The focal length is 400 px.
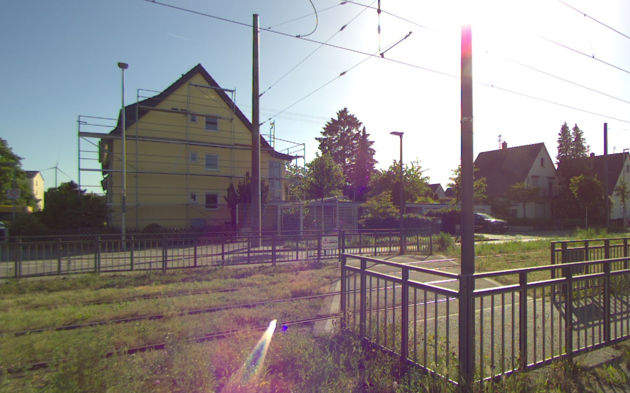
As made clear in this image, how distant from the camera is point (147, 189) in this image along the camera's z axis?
27843mm

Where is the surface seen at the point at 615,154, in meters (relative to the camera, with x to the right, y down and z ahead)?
(42.84, -5.82, 53.92)

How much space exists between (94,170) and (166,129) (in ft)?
17.0

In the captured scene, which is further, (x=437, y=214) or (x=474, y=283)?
(x=437, y=214)

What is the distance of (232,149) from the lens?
3046 cm

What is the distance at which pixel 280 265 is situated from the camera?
37.5ft

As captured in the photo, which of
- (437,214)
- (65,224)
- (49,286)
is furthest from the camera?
(437,214)

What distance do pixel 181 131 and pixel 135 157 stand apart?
3479mm

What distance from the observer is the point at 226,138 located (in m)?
30.4

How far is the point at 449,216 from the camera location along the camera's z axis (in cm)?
3092

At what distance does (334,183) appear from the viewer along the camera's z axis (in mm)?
21898

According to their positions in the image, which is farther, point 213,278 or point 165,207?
point 165,207

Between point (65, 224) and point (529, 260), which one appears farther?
point (65, 224)

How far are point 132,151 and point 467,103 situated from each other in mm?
27666

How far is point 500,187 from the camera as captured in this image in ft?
144

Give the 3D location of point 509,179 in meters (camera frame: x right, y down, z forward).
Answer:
(22.05, -1.91, 43.69)

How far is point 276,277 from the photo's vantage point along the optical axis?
975 centimetres

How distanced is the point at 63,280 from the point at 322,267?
621 centimetres

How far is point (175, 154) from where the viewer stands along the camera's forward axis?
2870 centimetres

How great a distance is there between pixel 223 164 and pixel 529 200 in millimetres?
33501

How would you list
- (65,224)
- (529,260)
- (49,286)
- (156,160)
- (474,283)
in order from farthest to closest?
(156,160) > (65,224) > (529,260) > (49,286) > (474,283)

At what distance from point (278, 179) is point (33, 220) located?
15.7 meters

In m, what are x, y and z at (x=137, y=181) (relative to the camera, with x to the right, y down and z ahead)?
(-11.66, -0.90, 27.61)
